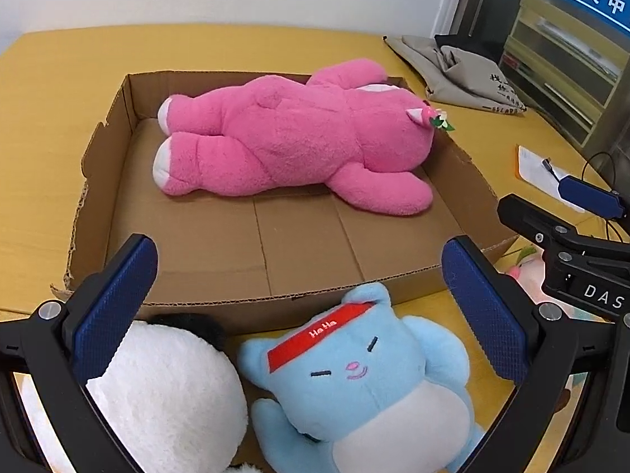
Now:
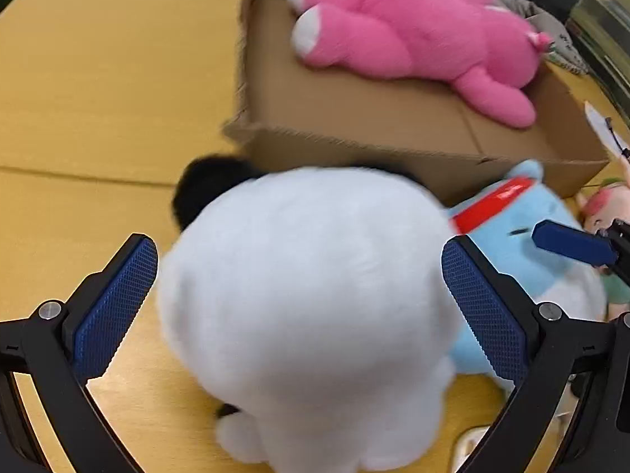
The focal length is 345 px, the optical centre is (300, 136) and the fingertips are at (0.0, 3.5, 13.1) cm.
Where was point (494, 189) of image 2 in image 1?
[312, 323]
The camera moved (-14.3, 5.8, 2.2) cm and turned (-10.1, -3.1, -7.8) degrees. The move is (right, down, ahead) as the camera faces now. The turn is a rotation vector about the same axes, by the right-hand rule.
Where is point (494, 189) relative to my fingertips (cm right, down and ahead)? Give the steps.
In image 1: (312, 323)
Lens distortion: too large to triangulate
Depth ≈ 23.6 cm
Right of the camera ≈ 15.1 cm
Down from the camera ≈ 4.1 cm
From the fingertips = (right, down, depth) - fingertips = (15.1, 4.1, 23.6) - (0.0, 3.5, 13.1) = (15.1, 0.6, 10.5) cm
Between the fingers? no
